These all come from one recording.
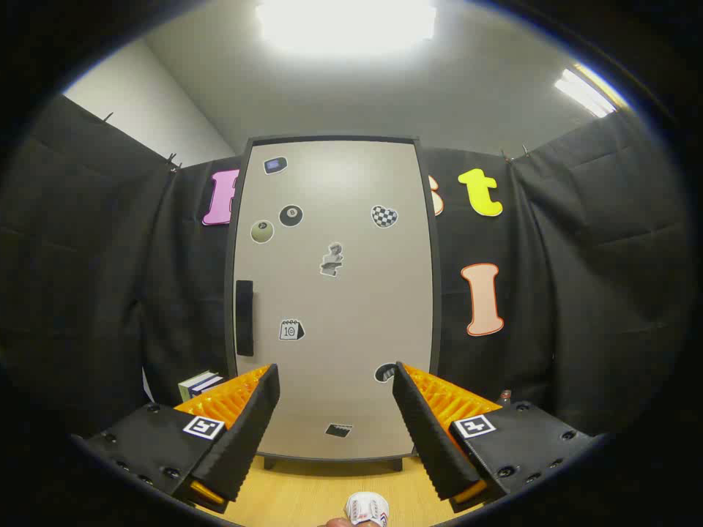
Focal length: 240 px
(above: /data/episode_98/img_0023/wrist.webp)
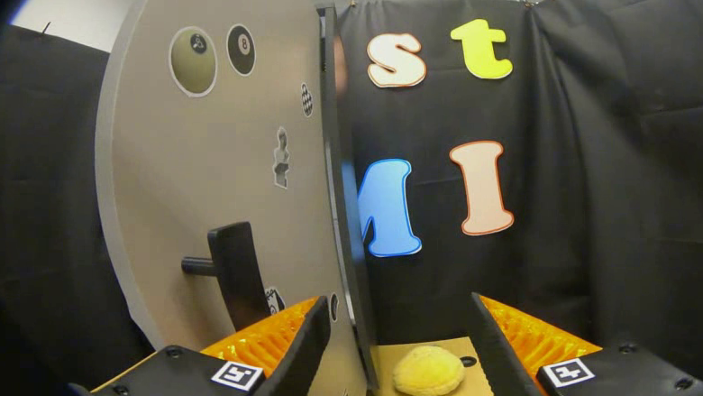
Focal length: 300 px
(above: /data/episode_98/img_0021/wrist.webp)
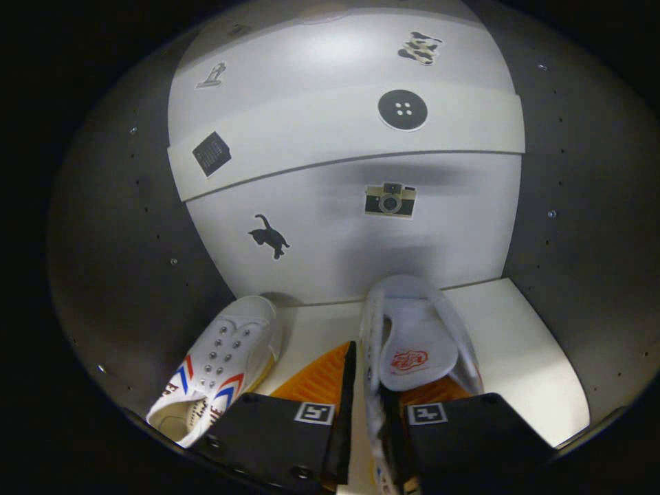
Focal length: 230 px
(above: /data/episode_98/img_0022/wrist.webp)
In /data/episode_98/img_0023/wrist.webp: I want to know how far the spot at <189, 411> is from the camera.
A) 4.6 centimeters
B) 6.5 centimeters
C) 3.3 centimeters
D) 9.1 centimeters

B) 6.5 centimeters

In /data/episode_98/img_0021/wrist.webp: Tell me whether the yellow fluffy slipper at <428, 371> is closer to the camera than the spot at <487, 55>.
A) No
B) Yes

B) Yes

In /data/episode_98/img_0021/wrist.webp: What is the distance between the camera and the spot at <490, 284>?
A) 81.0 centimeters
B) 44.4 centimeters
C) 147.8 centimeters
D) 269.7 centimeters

A) 81.0 centimeters

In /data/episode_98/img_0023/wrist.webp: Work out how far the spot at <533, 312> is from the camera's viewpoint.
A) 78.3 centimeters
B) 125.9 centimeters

A) 78.3 centimeters

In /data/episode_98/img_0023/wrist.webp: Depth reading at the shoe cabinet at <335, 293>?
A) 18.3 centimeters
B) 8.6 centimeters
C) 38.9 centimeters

C) 38.9 centimeters

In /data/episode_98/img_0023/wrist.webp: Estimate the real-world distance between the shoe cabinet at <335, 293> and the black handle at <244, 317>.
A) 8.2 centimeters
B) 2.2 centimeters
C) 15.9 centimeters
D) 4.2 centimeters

C) 15.9 centimeters

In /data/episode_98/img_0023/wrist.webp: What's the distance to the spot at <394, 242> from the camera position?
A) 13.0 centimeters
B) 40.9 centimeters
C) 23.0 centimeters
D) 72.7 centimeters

B) 40.9 centimeters

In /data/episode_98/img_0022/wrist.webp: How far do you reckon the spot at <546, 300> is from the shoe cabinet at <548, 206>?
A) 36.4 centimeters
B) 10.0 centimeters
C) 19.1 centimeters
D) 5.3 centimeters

B) 10.0 centimeters

